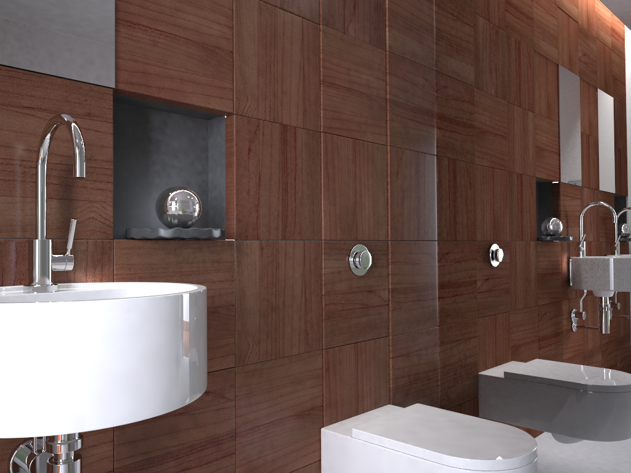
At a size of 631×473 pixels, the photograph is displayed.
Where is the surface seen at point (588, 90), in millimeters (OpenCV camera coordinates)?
(831, -444, 1666)

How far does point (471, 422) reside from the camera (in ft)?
5.04

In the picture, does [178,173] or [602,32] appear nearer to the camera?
[178,173]

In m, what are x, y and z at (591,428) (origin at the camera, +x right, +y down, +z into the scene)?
(0.83, 0.58, 1.65)

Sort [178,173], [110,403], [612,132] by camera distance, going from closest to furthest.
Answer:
1. [110,403]
2. [178,173]
3. [612,132]

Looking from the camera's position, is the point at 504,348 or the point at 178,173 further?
the point at 504,348

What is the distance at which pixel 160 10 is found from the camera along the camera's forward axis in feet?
4.06

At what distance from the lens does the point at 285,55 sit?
1.51 metres

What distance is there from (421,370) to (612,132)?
983mm

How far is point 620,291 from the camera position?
1598 mm

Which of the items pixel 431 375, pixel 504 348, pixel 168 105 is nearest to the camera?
pixel 168 105

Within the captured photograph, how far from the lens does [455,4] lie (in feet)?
6.52

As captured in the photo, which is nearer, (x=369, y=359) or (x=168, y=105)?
(x=168, y=105)

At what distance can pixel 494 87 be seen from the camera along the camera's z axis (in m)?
1.88

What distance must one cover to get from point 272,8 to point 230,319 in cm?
84

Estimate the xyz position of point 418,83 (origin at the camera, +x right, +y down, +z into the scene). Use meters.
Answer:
(0.37, -0.55, 1.95)

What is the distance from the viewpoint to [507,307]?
1839 millimetres

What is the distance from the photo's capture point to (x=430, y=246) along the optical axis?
1991 mm

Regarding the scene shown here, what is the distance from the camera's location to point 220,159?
4.66ft

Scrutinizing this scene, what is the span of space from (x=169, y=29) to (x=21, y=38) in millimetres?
331

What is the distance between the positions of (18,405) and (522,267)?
1.55 metres

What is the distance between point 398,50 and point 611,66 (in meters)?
0.66

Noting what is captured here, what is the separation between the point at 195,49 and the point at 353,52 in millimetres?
591
